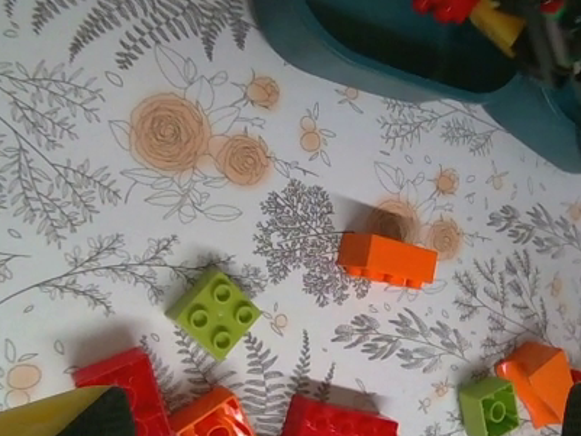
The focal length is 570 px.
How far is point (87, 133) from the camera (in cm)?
26.3
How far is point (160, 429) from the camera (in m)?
0.255
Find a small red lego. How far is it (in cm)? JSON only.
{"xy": [323, 435], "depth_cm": 30.2}
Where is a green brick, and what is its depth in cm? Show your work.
Location: (213, 312)
Edges: (190, 290), (241, 335)
Size in pixels = √((241 - 190)² + (335 - 290)²) = 68 px
Real size ≈ 3.4 cm
Depth = focal length × real size / size in pixels = 570 × 3.4 / 68 = 28.5 cm
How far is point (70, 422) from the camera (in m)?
0.076
